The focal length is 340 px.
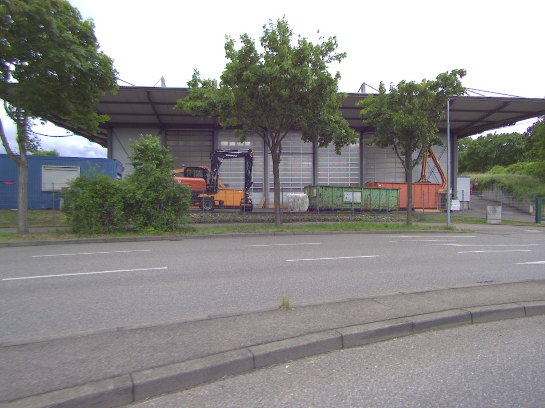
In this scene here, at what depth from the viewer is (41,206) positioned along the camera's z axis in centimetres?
1853

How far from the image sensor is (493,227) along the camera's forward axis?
62.9 ft

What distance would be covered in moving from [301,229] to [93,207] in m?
9.11

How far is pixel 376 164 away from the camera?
116 feet

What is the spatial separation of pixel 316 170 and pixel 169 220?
22129mm

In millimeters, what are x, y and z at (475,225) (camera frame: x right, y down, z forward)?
(11867, 1220, 19980)

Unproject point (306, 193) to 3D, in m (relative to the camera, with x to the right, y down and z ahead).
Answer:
(2.46, -0.76, 24.81)

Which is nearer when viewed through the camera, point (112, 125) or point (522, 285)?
point (522, 285)

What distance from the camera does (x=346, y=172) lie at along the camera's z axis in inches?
1375

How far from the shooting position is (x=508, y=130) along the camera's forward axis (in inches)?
2930

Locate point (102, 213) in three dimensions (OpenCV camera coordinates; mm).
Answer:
(-7526, 385, 14590)

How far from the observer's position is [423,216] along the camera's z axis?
23.8 meters

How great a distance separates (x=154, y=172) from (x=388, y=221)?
13290mm

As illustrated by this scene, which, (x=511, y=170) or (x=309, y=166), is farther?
(x=511, y=170)

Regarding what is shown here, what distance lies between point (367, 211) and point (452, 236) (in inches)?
382

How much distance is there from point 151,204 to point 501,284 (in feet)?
42.3

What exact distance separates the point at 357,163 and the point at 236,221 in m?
19.9

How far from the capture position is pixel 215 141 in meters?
32.7

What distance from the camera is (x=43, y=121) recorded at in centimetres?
1408

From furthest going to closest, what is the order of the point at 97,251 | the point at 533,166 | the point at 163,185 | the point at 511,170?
the point at 511,170 > the point at 533,166 > the point at 163,185 > the point at 97,251

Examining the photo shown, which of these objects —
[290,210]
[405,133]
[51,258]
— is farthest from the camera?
[290,210]

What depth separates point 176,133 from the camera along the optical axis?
106 feet

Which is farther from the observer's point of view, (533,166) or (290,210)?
(533,166)
